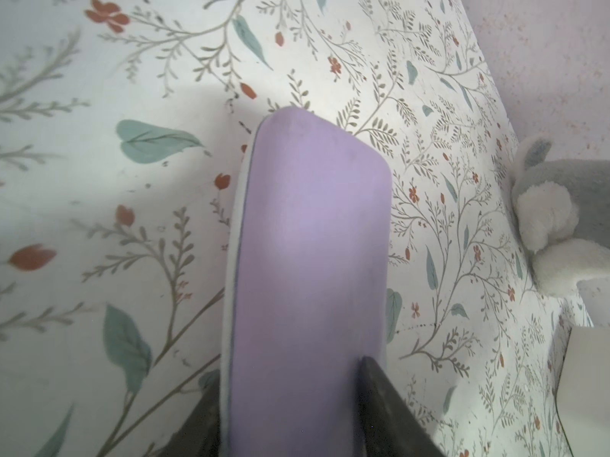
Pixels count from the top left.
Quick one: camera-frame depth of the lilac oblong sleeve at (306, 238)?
88 mm.
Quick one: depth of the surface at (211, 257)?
107 mm.
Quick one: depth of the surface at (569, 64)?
386 mm.
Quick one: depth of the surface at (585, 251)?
288 mm.
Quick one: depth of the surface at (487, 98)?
359 mm.
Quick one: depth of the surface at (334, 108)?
171 mm.
